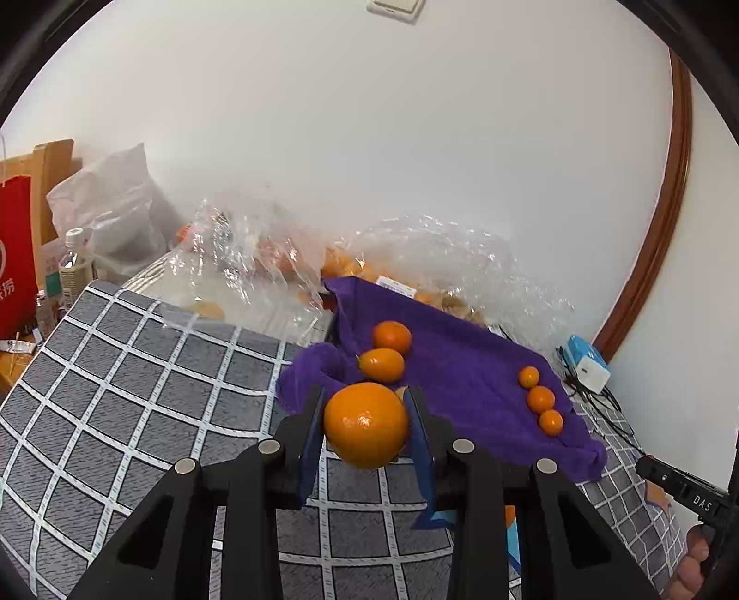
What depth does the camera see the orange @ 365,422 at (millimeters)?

Maybe 93 millimeters.

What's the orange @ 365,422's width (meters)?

0.029 meters or so.

